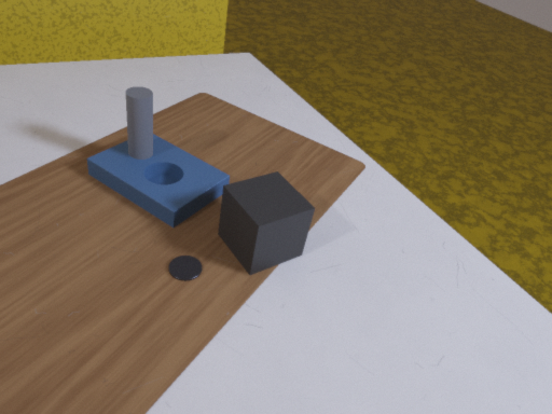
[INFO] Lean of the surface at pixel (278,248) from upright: 0 deg
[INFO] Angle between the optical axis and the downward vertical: 52 deg
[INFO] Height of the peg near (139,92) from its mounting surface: 62 mm
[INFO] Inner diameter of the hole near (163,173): 35 mm
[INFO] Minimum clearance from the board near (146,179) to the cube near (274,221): 32 mm
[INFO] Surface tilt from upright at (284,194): 90 deg
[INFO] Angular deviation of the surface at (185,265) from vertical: 90 deg
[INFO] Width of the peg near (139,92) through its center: 23 mm
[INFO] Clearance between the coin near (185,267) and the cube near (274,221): 29 mm
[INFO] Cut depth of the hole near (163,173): 15 mm
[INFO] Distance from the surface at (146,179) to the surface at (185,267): 98 mm
